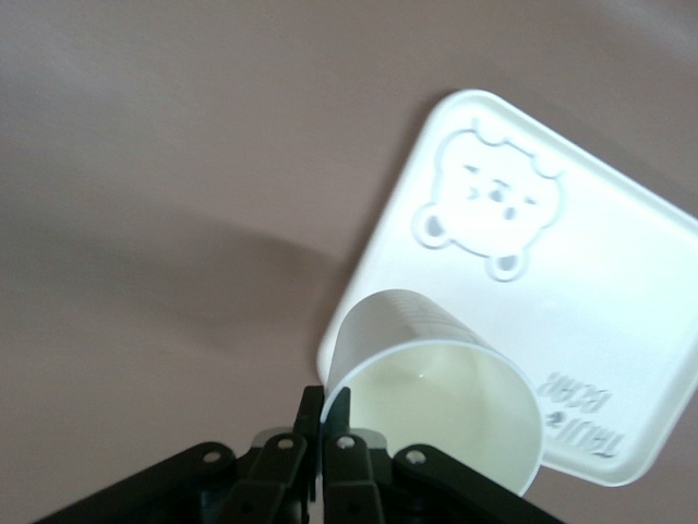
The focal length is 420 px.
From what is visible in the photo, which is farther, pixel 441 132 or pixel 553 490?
pixel 553 490

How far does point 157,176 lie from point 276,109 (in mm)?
79

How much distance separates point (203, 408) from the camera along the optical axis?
27.8 centimetres

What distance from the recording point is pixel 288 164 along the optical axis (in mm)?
258

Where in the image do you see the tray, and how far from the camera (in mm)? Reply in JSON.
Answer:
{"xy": [611, 295], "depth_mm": 322}

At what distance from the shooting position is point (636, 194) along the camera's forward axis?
0.31 meters

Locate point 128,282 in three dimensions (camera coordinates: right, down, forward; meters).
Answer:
(-0.135, 0.009, 0.253)

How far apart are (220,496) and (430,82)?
24.9cm

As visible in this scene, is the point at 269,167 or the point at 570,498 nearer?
the point at 269,167

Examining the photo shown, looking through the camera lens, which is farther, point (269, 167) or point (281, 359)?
point (281, 359)

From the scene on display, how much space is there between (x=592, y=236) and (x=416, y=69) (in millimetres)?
176

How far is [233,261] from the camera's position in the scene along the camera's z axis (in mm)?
263

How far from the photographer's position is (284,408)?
290mm

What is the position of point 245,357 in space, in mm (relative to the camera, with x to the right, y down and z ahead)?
(-70, 59, 277)

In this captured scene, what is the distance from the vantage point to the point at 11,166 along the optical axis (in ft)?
0.75

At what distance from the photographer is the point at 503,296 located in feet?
1.00

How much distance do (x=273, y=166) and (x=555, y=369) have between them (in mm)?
259

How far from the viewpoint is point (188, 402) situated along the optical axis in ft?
0.90
